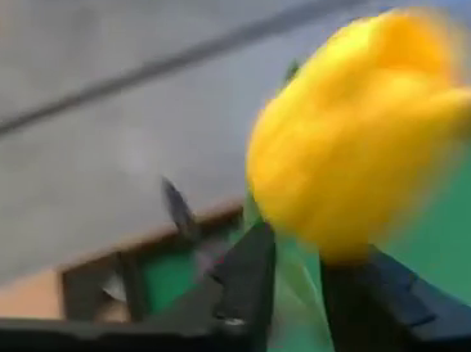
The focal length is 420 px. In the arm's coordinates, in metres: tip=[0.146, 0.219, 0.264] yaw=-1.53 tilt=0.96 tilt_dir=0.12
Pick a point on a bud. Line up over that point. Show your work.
Bud: at (360, 145)
Where the gripper would land: (286, 242)
Gap right in the picture: about 0.016 m
Gap up in the picture: about 0.001 m
Picture right, in the arm's axes = (cos(yaw), sin(yaw)) = (cos(-1.53), sin(-1.53)) = (0.041, -0.999)
Picture up, in the arm's axes = (-sin(yaw), cos(yaw)) = (0.999, 0.041)
Move = gap right * picture right + gap up * picture up = 0.016 * (0.041, -0.999) + 0.001 * (0.999, 0.041) = (0.002, -0.016) m
Goal = tip + move = (0.146, 0.219) + (0.002, -0.016) = (0.148, 0.203) m
Distance to move = sqrt(0.002^2 + (-0.016)^2) = 0.016 m
Already lined up (within 0.02 m)? 0.016 < 0.02, so yes
